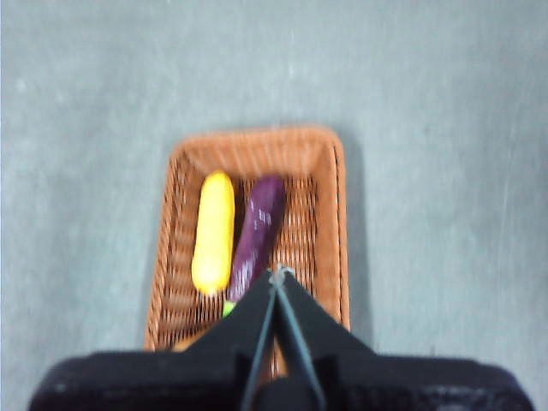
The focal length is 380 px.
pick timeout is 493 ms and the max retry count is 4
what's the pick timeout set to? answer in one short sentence the pick timeout is set to 493 ms.
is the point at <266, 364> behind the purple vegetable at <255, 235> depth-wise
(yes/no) No
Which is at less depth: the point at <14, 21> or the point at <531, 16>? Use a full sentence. Comparing the point at <14, 21> with the point at <531, 16>, the nearer to the camera is the point at <531, 16>.
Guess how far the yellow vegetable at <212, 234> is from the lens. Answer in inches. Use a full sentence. The camera sees the yellow vegetable at <212, 234> at a depth of 16.0 inches.
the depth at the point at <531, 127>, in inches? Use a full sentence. Looking through the camera, the point at <531, 127> is about 17.6 inches away.
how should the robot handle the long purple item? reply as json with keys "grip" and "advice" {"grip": "gentle", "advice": "grasp it across its narrow middle and lift straight up so it clears the sides"}
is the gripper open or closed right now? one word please closed
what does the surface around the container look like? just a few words mottled grey
